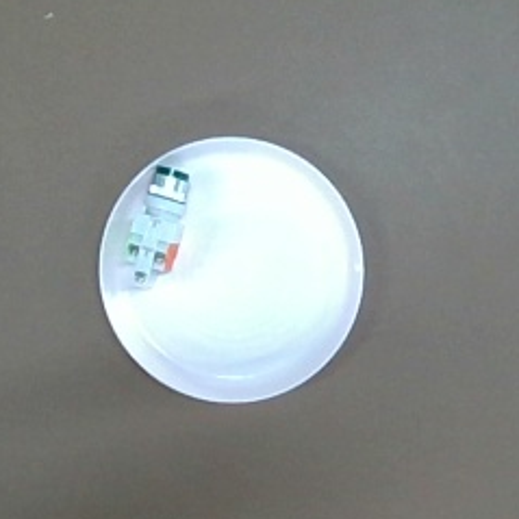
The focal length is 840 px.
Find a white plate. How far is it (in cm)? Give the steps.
Pixel: (255, 305)
Opposite edges: (231, 137), (231, 400)
Size in pixels = 400 − 137 = 263 px
True size ≈ 18.4 cm
Depth = focal length × true size ÷ size in pixels = 840 × 18.4 ÷ 263 = 58.8 cm
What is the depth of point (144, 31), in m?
0.57
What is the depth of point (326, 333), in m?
0.60
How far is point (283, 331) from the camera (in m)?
0.60
